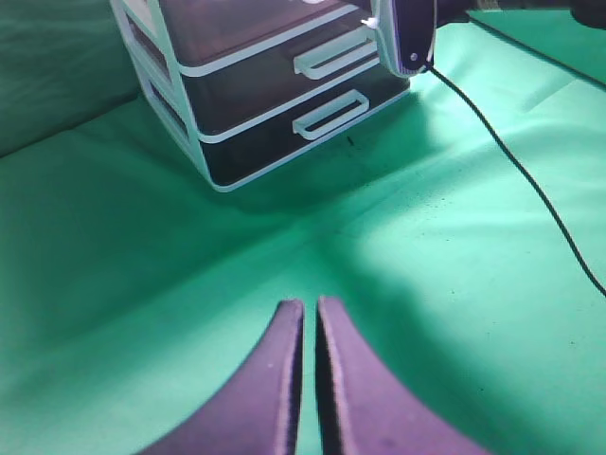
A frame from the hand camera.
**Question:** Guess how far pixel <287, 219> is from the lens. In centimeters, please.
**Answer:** 57.3 centimeters

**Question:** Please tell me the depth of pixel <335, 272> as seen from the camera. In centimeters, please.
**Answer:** 53.7 centimeters

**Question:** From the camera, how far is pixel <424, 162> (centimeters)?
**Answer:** 62.0 centimeters

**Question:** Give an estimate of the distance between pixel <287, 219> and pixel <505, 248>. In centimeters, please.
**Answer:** 26.1 centimeters

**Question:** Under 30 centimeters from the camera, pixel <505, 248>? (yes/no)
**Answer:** no

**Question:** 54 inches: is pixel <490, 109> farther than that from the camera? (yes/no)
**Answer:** no

